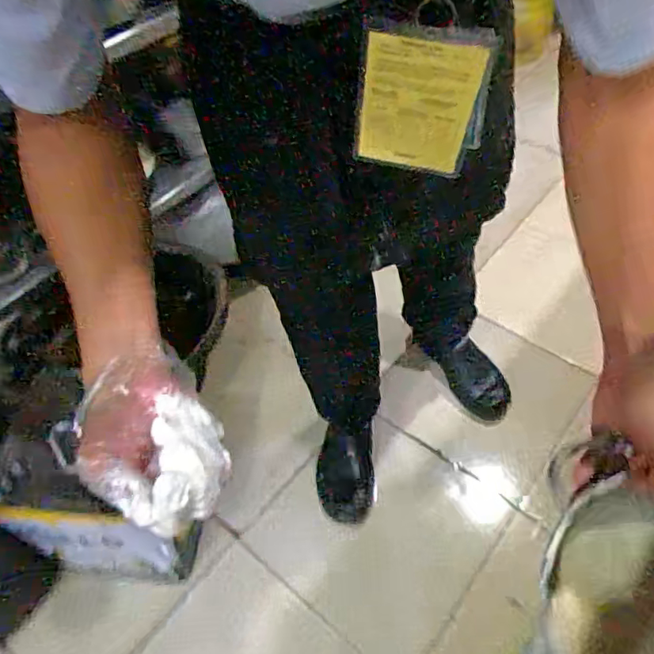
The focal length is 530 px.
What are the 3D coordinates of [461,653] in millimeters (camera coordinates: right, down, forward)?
(232, 561, 917)

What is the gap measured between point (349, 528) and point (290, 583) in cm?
15.5

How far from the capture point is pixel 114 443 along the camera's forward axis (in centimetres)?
36.8

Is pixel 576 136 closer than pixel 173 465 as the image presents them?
No

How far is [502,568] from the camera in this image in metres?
1.01

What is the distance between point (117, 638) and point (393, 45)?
99.1cm

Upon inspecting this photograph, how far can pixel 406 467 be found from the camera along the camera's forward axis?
115.0cm

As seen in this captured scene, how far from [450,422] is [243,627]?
0.59 m

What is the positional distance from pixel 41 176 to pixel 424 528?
935 millimetres

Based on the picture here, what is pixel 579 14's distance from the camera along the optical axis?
33.1 centimetres

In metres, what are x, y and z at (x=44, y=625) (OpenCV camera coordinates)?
(-0.502, 0.530, 0.950)

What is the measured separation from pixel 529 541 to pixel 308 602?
0.44 meters

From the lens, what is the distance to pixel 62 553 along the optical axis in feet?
2.84

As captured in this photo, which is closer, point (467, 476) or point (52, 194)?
point (52, 194)

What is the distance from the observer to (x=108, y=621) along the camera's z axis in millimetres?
904

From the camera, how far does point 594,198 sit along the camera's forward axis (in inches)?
17.97

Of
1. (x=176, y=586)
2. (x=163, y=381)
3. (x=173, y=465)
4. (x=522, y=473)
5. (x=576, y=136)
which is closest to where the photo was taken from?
(x=173, y=465)

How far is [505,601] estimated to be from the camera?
0.97 metres

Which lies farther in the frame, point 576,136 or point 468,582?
point 468,582

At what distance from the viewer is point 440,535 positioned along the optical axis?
1.07 metres

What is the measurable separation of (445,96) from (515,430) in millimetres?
948

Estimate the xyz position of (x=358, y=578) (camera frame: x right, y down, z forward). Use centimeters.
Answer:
(6.0, 48.5, 103.2)

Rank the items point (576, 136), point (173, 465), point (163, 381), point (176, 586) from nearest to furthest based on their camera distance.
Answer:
point (173, 465), point (163, 381), point (576, 136), point (176, 586)
